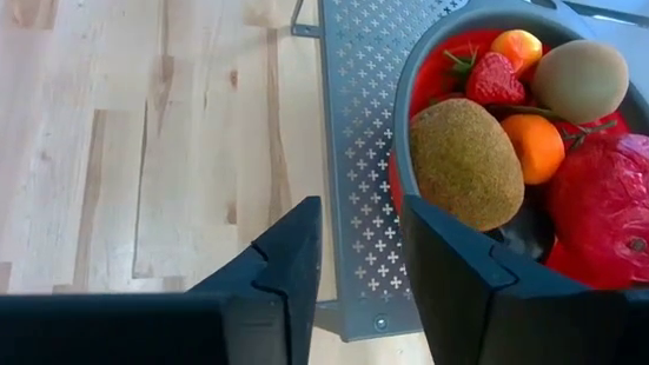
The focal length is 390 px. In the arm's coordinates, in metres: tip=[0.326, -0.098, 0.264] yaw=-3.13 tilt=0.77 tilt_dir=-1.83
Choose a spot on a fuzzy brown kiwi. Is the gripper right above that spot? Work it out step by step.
Fuzzy brown kiwi: at (464, 163)
Where the gripper would land: (270, 275)
Offset right in the image ~ 0.069 m
Offset up in the image ~ 0.040 m
Image right, in the arm's axes = (cos(yaw), sin(yaw)) = (cos(-3.13), sin(-3.13)) = (-1.000, -0.012)
Image up, in the arm's axes = (-sin(yaw), cos(yaw)) = (0.012, -1.000)
Move = offset right * image right + offset up * image up = 0.069 * (-1.000, -0.012) + 0.040 * (0.012, -1.000) = (-0.069, -0.041) m
Target = tip + move = (0.326, -0.098) + (-0.069, -0.041) = (0.257, -0.139) m
Distance to move = sqrt((-0.069)**2 + (-0.041)**2) = 0.080 m
Lined up (within 0.02 m)? 0.080 >= 0.02, so no
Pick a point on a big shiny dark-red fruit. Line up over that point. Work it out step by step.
Big shiny dark-red fruit: at (629, 206)
Where the gripper would land: (270, 275)
Offset right in the image ~ 0.148 m
Offset up in the image ~ 0.020 m
Image right, in the arm's axes = (cos(yaw), sin(yaw)) = (cos(-3.13), sin(-3.13)) = (-1.000, -0.012)
Image up, in the arm's axes = (-sin(yaw), cos(yaw)) = (0.012, -1.000)
Move = offset right * image right + offset up * image up = 0.148 * (-1.000, -0.012) + 0.020 * (0.012, -1.000) = (-0.148, -0.022) m
Target = tip + move = (0.326, -0.098) + (-0.148, -0.022) = (0.178, -0.120) m
Distance to move = sqrt((-0.148)**2 + (-0.022)**2) = 0.150 m
Already lined up (within 0.02 m)? 0.150 >= 0.02, so no
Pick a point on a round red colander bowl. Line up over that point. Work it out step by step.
Round red colander bowl: at (475, 12)
Where the gripper would land: (270, 275)
Offset right in the image ~ 0.094 m
Offset up in the image ~ 0.142 m
Image right, in the arm's axes = (cos(yaw), sin(yaw)) = (cos(-3.13), sin(-3.13)) = (-1.000, -0.012)
Image up, in the arm's axes = (-sin(yaw), cos(yaw)) = (0.012, -1.000)
Move = offset right * image right + offset up * image up = 0.094 * (-1.000, -0.012) + 0.142 * (0.012, -1.000) = (-0.092, -0.143) m
Target = tip + move = (0.326, -0.098) + (-0.092, -0.143) = (0.234, -0.241) m
Distance to move = sqrt((-0.092)**2 + (-0.143)**2) = 0.170 m
Already lined up (within 0.02 m)? 0.170 >= 0.02, so no
